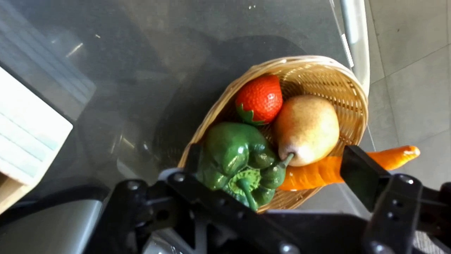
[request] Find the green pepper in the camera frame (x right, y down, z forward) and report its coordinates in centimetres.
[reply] (1.3, 3.5, 22.4)
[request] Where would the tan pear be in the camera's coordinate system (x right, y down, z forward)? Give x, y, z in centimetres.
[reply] (6.7, -0.3, 21.8)
